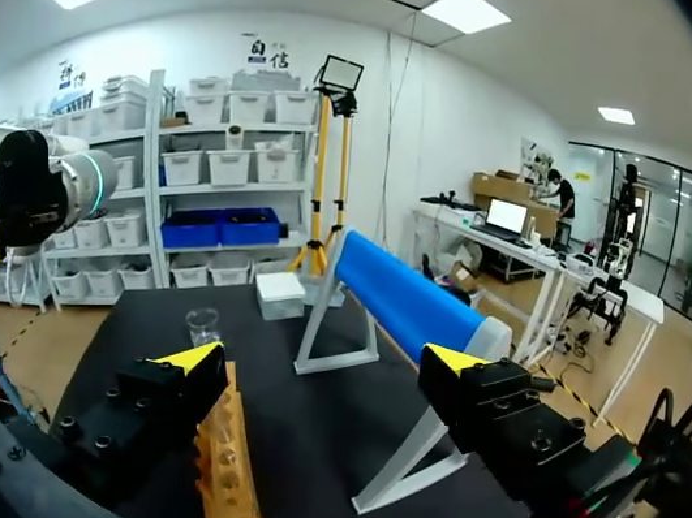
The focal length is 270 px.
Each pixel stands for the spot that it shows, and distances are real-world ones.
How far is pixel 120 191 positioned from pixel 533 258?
2.738m

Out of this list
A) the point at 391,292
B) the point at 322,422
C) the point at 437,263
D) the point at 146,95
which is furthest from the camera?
the point at 437,263

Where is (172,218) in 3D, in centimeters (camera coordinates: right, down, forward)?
(-139.0, -32.6, 188.4)

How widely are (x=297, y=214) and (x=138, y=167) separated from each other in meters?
1.454

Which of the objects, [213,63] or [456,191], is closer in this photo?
[213,63]

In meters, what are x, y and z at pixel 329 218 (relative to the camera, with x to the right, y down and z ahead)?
(-0.156, -0.381, 2.530)

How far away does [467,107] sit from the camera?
107.09 inches

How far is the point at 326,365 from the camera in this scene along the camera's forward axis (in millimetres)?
486

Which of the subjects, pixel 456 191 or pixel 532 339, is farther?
pixel 456 191

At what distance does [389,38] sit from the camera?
6.972 feet

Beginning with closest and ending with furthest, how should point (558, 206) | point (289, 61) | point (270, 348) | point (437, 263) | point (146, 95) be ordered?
point (270, 348), point (146, 95), point (289, 61), point (437, 263), point (558, 206)

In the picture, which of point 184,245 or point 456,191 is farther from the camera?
point 456,191

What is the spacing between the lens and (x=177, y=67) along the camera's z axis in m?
1.578

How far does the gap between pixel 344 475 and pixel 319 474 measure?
3.3 centimetres

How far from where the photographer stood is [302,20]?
70.78 inches

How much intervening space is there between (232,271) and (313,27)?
230.4cm

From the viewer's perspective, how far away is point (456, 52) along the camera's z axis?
232.0 cm

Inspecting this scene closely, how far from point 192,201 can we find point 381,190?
5.865ft

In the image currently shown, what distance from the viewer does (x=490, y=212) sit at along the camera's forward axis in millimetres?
1995

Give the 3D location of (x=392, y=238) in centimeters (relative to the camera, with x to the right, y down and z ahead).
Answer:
(50.3, -21.5, 291.8)

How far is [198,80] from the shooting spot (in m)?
1.404

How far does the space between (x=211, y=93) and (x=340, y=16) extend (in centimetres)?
150.4

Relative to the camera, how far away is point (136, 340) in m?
0.461
